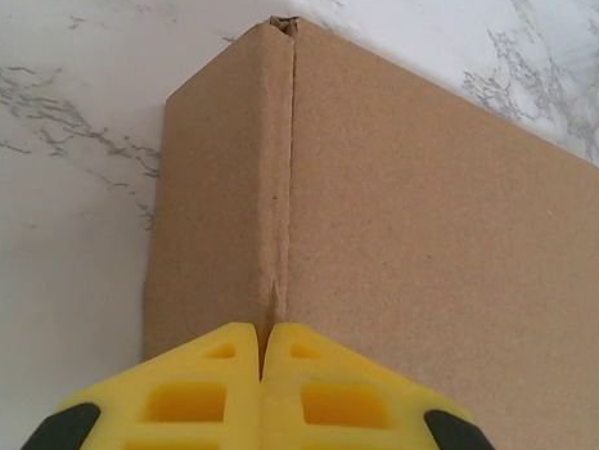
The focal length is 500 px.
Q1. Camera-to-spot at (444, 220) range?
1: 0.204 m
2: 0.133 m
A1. 2

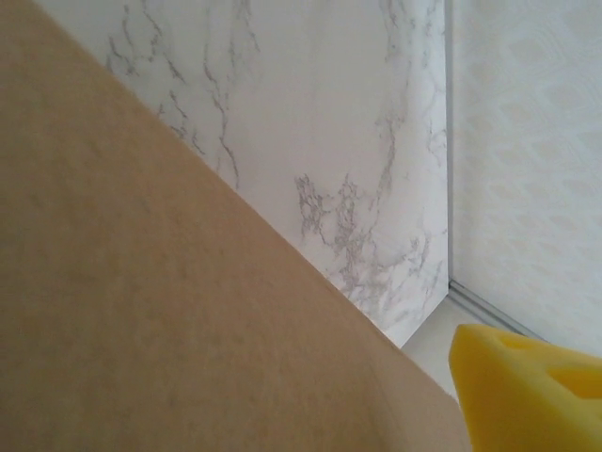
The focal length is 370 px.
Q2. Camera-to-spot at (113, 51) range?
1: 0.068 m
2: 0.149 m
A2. 2

